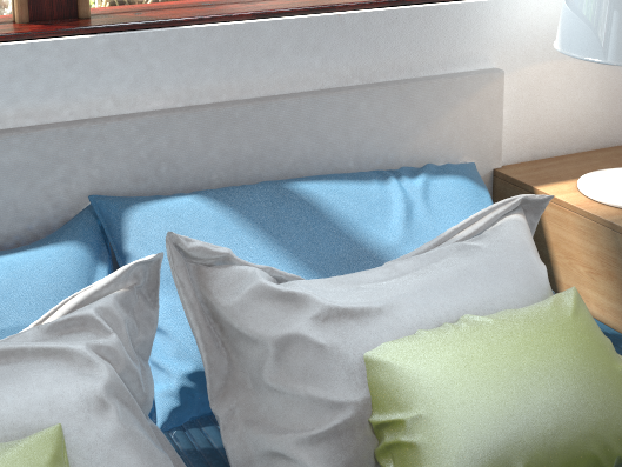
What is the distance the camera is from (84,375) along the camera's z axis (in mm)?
1511

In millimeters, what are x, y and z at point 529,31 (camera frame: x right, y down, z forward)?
(509, -469, 2360)

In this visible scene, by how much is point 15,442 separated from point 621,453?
0.87 m

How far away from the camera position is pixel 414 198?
6.90 feet

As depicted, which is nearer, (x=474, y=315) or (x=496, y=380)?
(x=496, y=380)

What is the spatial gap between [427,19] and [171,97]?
23.9 inches

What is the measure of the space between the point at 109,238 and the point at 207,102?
35 centimetres

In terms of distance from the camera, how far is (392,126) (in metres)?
2.23

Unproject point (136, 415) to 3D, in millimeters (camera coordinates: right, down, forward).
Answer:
(-258, 265, 1569)

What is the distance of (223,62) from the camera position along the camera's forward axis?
2.04 metres

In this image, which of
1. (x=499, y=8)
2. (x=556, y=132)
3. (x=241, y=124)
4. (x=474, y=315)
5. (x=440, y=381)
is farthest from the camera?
(x=556, y=132)

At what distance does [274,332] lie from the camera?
161cm

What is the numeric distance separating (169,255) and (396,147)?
771 mm

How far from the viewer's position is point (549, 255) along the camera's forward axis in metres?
2.27

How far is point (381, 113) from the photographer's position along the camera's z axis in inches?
86.8

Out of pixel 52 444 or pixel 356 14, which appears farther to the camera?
pixel 356 14

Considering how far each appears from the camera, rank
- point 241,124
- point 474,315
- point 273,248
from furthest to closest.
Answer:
point 241,124
point 273,248
point 474,315

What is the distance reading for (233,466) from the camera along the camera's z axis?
1.61 meters

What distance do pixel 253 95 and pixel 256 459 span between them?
790mm

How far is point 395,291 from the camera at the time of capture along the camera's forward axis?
170cm

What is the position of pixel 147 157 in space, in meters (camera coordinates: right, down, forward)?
(-0.32, -0.15, 1.99)

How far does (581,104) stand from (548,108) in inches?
4.0

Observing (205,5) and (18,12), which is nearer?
(18,12)
